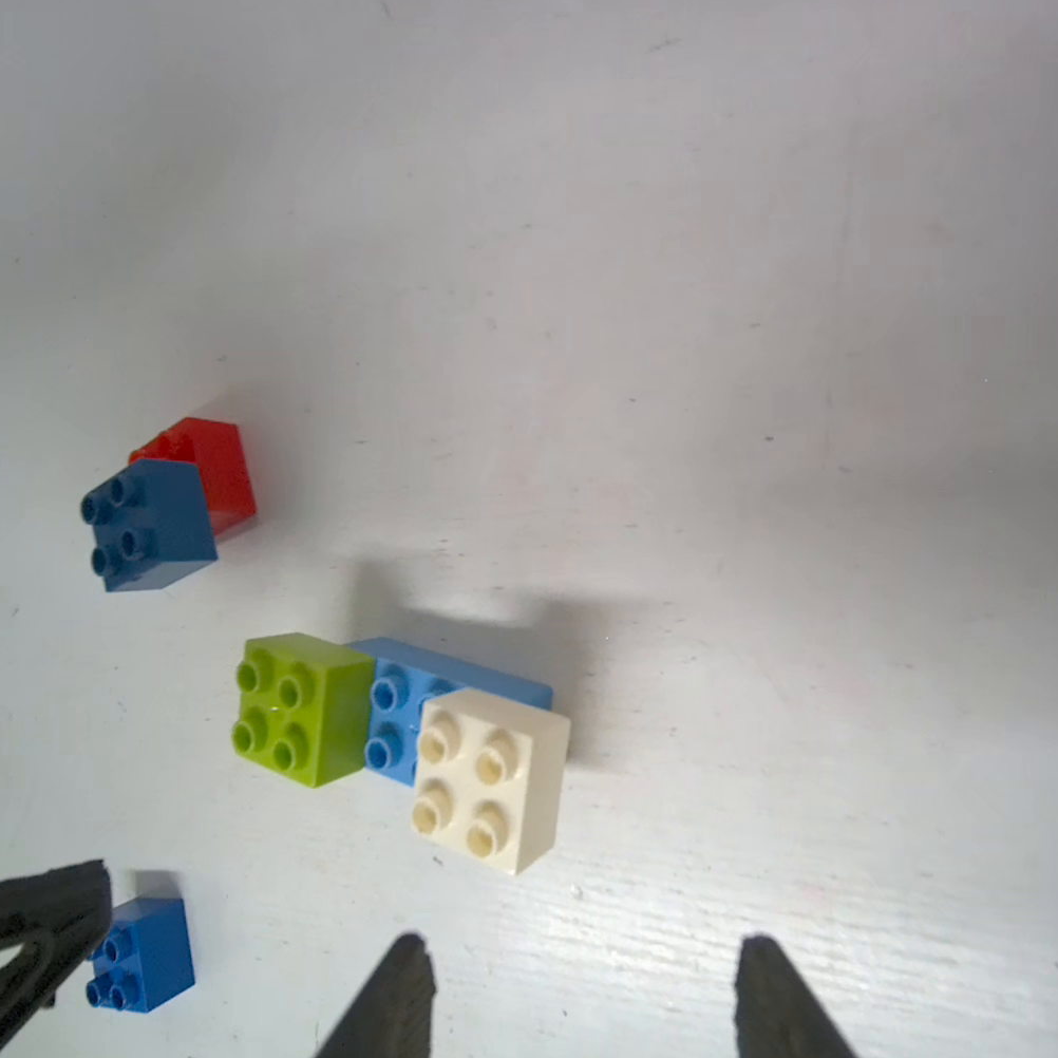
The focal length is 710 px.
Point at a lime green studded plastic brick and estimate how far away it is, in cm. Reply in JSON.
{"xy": [302, 729], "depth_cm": 19.0}
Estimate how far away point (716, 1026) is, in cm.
18.2
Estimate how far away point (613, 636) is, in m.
0.188
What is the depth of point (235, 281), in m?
0.244
